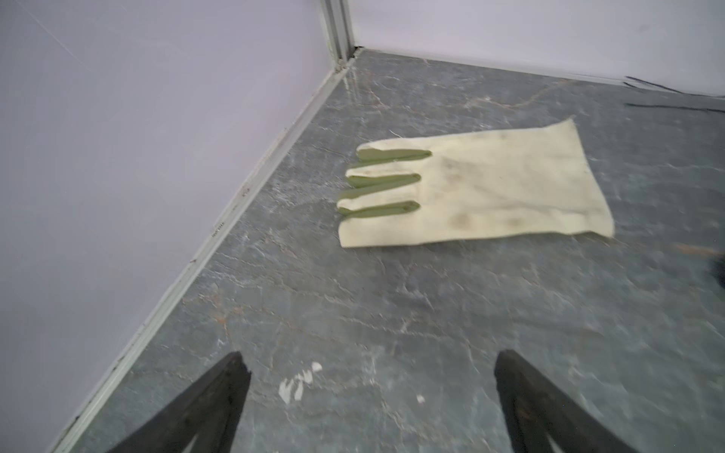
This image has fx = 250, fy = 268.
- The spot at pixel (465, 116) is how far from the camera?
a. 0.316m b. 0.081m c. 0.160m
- a
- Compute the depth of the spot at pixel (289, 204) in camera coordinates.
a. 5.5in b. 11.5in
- b
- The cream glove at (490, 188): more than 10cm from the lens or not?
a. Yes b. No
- a
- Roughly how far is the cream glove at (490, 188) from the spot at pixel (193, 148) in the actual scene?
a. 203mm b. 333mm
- b
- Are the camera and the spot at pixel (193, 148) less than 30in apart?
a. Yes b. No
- a
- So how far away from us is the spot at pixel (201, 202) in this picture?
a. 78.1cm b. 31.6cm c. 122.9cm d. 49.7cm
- b
